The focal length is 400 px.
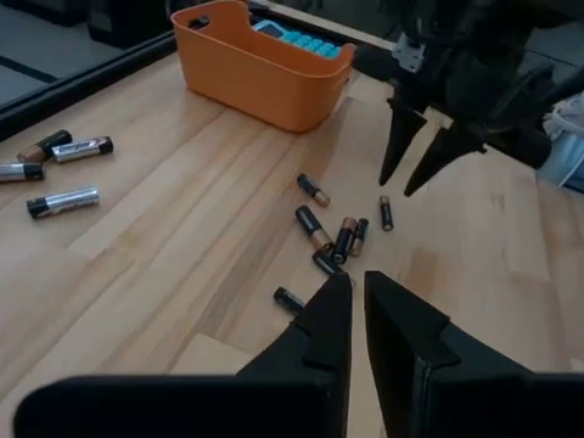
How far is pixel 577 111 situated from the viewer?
458 millimetres

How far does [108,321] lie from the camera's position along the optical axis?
266 mm

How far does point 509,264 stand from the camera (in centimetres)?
36.8

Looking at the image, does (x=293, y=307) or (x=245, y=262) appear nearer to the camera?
(x=293, y=307)

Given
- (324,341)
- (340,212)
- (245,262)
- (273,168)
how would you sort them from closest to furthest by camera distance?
(324,341) < (245,262) < (340,212) < (273,168)

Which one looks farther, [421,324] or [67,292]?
[67,292]

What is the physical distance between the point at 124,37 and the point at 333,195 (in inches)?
93.21

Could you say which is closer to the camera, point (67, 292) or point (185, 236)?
point (67, 292)

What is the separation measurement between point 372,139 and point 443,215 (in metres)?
0.142

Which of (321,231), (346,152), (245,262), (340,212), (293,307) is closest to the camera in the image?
(293,307)

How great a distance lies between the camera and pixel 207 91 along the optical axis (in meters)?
0.481

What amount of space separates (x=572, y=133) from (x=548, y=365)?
32.2 centimetres

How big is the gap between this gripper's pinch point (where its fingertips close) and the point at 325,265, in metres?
0.214

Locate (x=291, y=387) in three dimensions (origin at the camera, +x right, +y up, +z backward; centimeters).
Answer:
(0.0, -1.5, -3.5)

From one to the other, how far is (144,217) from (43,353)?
126 mm

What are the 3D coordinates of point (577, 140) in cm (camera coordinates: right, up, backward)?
(35.8, 9.9, -47.0)

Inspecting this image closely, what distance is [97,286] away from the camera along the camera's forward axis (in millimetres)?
283

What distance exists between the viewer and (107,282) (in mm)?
286

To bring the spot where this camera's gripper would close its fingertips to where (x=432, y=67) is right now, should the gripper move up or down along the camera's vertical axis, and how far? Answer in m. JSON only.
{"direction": "up", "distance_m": 0.142}

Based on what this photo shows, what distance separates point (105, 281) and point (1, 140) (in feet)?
0.641

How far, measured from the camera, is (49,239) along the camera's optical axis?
12.04 inches

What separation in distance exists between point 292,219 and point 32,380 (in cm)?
21.9

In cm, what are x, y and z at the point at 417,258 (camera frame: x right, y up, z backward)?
(11.6, -3.6, -35.5)

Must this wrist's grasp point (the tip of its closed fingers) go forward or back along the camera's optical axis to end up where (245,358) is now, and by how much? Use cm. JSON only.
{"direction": "forward", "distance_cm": 15.4}

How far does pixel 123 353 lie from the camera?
252 mm

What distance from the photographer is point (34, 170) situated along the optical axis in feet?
1.118

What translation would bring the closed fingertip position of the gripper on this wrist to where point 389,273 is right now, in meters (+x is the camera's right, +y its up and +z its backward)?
(0.068, -0.027, -0.228)
